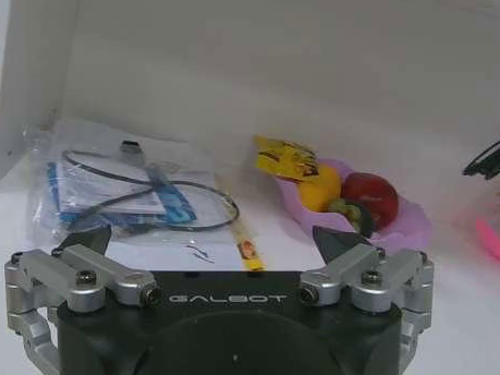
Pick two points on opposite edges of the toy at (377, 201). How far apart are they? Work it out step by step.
True span ~ 7.7 cm
Opposite edges: (350, 176), (394, 217)
Apparent span = sqrt((394 - 350)**2 + (217 - 176)**2) = 60 px
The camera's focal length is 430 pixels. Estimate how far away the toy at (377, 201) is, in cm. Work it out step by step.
Depth = focal length * true span / apparent span = 430 * 7.7 / 60 = 55.2 cm
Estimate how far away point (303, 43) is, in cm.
60.0
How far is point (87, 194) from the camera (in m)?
0.416
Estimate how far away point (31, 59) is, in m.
0.458
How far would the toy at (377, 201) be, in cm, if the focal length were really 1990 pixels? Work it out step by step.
Depth = focal length * true span / apparent span = 1990 * 7.7 / 60 = 255.4 cm
